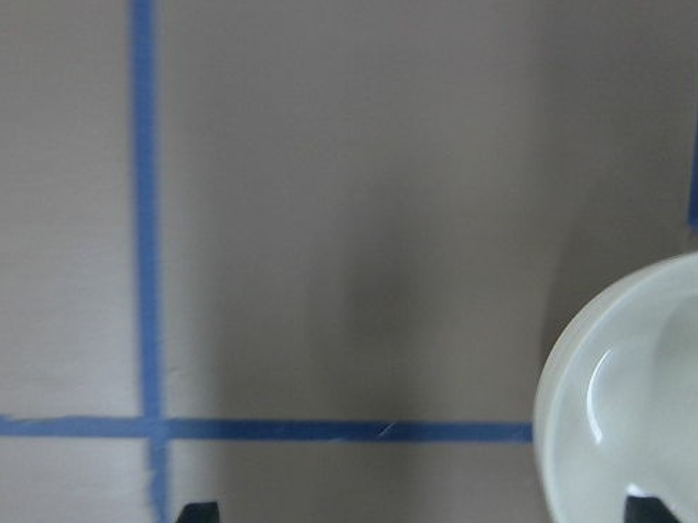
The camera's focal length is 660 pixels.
Q1. What is the true 3D distance from pixel <461, 100> to pixel <249, 510>?
A: 4 in
B: 2 in
C: 8 in
A1. C

Q2. Depth to pixel <249, 510>, please.
A: 12 in
B: 24 in
C: 6 in
A2. A

Q3. How far away does pixel <138, 479> sit from the point where this was shot?
A: 3 in
B: 2 in
C: 12 in
D: 6 in
A3. C

Q4. pixel <31, 259> further than 20 in from cam
A: No
B: Yes
A4. A

Q5. how far is it pixel <690, 481> to pixel <387, 243>
A: 14 in
B: 7 in
A5. B

Q6. Distance from pixel <138, 479> to pixel <31, 259>?
A: 6 in
B: 2 in
C: 4 in
D: 3 in
A6. C

Q7. the depth at pixel <656, 337>?
A: 3 in
B: 23 in
C: 12 in
D: 6 in
A7. C

